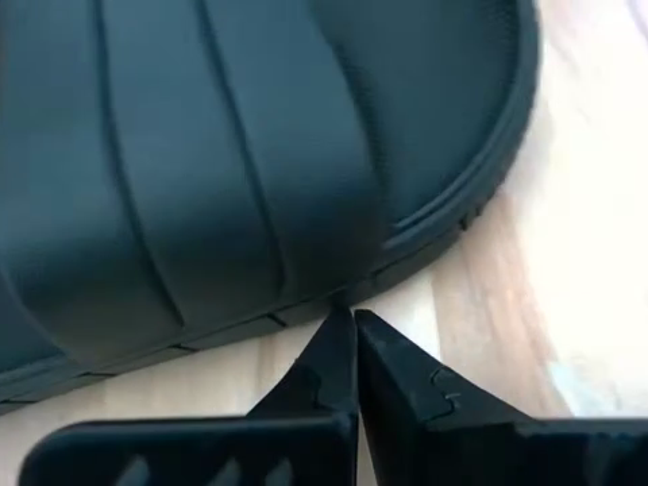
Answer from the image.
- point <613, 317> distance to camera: 96 millimeters
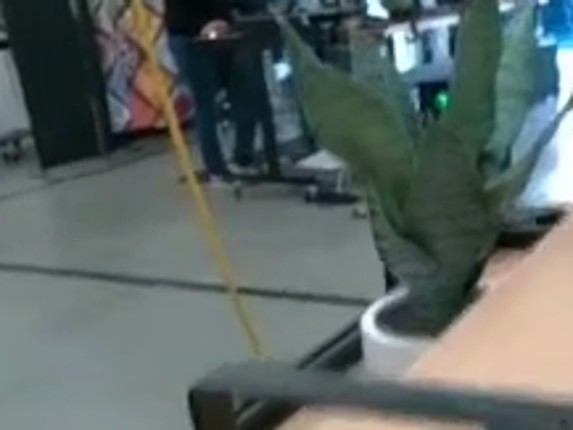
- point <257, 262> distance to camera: 3607 millimeters
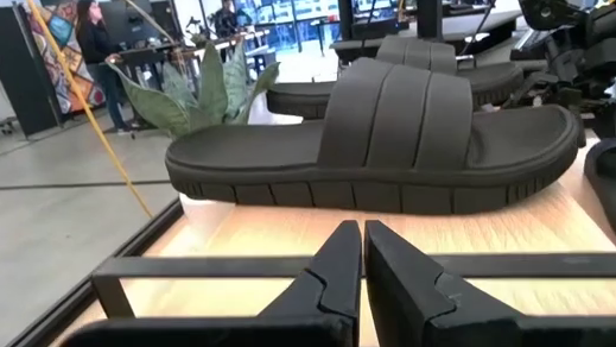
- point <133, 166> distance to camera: 3451 millimeters
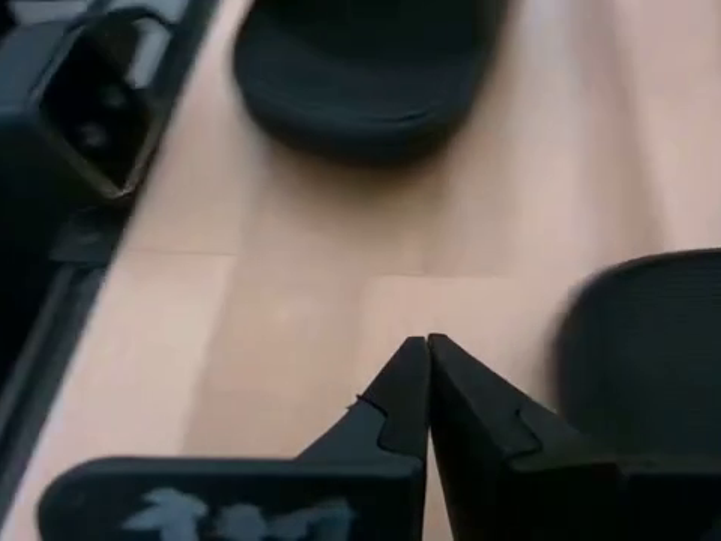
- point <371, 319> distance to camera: 153 millimeters
